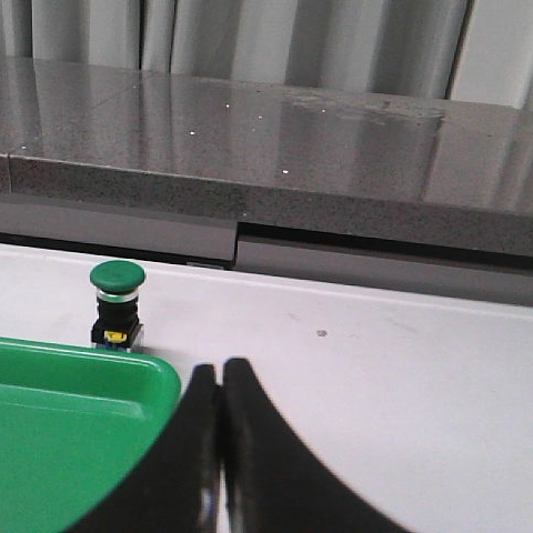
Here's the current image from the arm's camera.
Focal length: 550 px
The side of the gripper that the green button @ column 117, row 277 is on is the left.
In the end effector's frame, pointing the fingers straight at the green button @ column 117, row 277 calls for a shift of 7cm to the left and 8cm down.
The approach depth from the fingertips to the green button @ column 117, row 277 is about 25cm.
